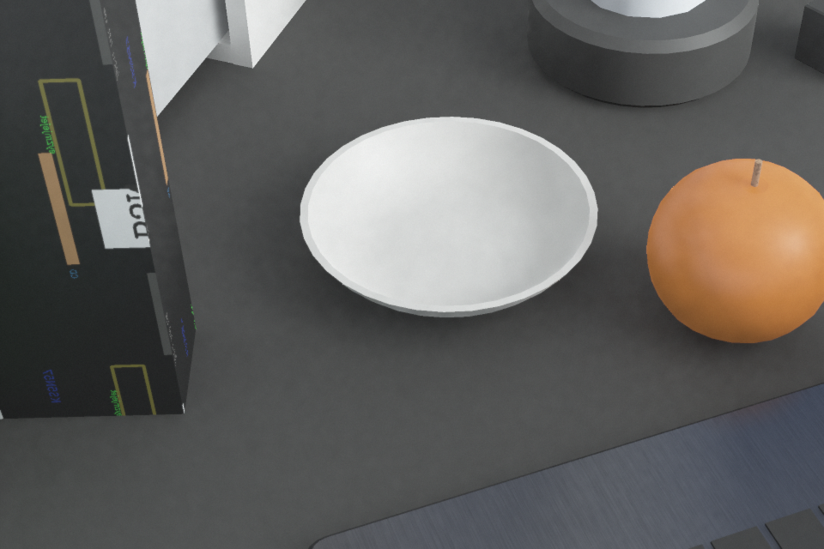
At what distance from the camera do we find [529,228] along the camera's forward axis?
1.794 feet

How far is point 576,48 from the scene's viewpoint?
1.964 feet

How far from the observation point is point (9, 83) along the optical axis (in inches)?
15.33

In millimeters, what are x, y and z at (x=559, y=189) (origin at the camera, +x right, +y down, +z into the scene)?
(58, -33, 547)

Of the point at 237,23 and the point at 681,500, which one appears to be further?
the point at 237,23

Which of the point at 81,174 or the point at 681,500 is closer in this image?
the point at 81,174

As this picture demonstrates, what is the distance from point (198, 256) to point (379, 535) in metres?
0.16

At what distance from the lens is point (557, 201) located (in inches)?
21.47

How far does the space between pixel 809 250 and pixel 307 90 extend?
0.25 meters

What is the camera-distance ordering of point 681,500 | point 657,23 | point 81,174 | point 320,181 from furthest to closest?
point 657,23, point 320,181, point 681,500, point 81,174

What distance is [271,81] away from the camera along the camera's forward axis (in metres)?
0.63

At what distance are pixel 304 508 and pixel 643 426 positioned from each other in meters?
0.12

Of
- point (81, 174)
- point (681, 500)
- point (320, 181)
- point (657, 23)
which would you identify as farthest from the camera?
point (657, 23)

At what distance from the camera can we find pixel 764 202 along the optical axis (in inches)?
18.51

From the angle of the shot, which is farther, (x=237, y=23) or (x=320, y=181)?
(x=237, y=23)

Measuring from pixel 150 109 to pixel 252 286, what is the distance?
0.11 meters

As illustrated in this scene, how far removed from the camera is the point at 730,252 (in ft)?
1.53

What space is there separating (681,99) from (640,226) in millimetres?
80

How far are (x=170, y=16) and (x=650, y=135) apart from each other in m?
0.21

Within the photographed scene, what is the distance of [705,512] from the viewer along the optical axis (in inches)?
17.23

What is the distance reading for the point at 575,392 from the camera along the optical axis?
491 millimetres

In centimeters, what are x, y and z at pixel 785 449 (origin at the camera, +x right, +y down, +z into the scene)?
(12.2, 5.7, 45.5)

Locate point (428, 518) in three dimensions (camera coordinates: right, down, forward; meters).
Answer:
(0.005, 0.077, 0.438)
